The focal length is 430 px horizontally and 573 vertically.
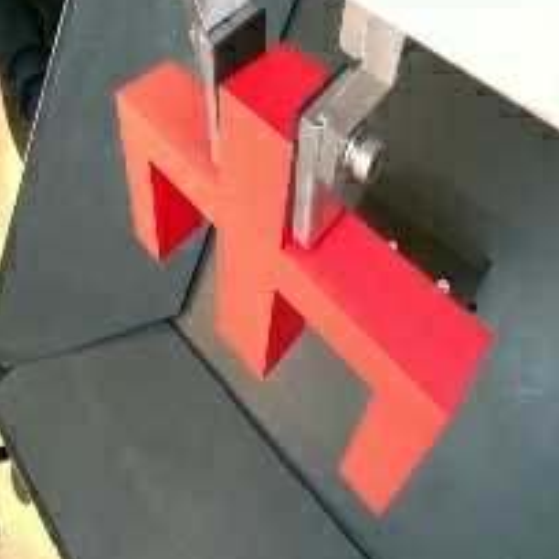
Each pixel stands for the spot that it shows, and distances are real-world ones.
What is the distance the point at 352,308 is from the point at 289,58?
0.207 feet

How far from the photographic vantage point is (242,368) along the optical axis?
48.3 cm

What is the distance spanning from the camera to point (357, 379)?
0.412 metres

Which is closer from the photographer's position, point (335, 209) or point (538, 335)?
point (335, 209)

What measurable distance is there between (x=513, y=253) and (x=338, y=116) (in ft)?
0.996

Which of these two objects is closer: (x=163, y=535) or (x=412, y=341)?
(x=412, y=341)

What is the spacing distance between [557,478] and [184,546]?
12.63 inches

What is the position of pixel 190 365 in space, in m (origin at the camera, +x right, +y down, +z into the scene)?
(-0.107, 0.078, 0.509)

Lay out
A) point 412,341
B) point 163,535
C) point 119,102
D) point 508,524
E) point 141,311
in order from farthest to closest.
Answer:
point 141,311, point 163,535, point 508,524, point 119,102, point 412,341

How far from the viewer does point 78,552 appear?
15.33 inches

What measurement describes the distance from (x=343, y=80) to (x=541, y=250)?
0.302 metres

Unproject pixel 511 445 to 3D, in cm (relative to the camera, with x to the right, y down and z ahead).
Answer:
(18.1, 9.8, 34.8)

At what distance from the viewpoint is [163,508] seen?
0.427 meters

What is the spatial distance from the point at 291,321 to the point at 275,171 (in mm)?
64

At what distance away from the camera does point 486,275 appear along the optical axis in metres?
0.363

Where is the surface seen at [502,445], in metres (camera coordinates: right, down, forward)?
(0.177, 0.099, 0.351)

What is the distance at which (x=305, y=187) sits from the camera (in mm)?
122

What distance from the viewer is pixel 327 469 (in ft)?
1.431

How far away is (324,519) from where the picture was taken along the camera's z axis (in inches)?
17.04

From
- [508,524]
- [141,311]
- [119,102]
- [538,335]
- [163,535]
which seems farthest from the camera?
[141,311]

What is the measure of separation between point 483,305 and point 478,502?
12.5 centimetres

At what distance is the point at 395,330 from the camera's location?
133 millimetres

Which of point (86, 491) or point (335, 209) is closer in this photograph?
point (335, 209)
